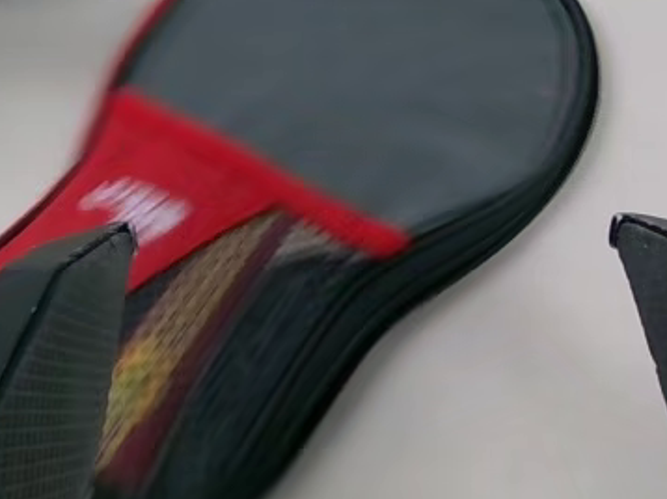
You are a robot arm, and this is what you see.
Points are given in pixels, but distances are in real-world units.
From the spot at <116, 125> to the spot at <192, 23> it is 0.065 m.
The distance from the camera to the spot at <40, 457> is 0.071 m.
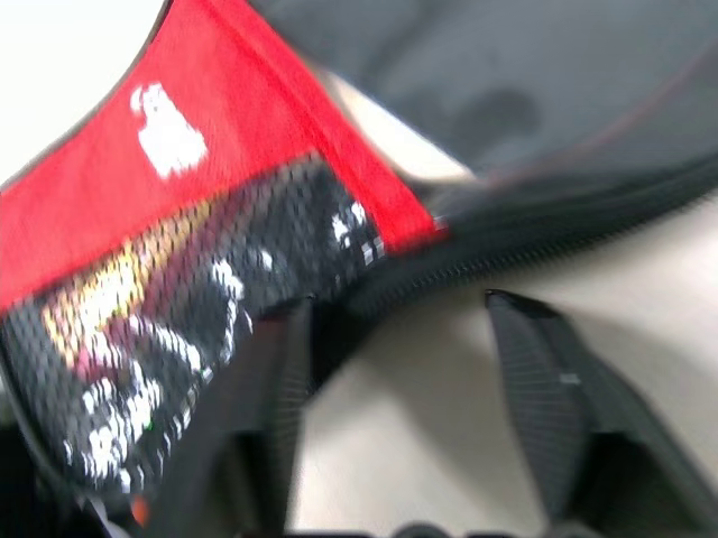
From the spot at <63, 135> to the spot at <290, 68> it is 0.108 m.
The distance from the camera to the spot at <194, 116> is 0.135 m.
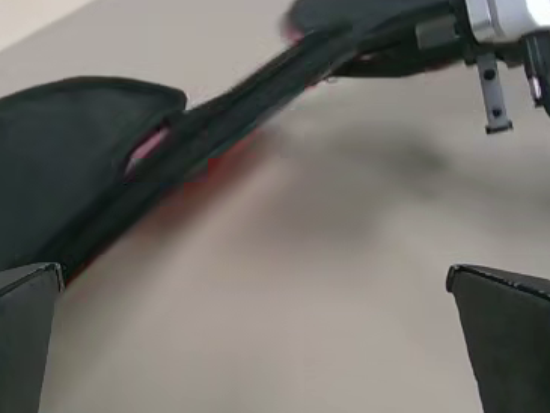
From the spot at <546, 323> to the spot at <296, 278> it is 0.231 m.
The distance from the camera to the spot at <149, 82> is 0.439 m.
